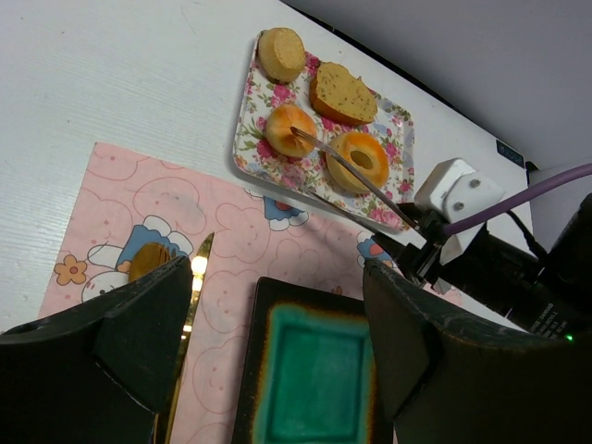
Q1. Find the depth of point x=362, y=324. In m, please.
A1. 0.454

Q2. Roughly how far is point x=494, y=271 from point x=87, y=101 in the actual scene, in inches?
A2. 16.0

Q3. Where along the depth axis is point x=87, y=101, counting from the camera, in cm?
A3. 35.8

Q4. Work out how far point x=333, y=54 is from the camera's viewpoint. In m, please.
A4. 0.561

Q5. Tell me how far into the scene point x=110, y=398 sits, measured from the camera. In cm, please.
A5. 8.1

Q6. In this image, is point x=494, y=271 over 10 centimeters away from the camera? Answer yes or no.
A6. yes

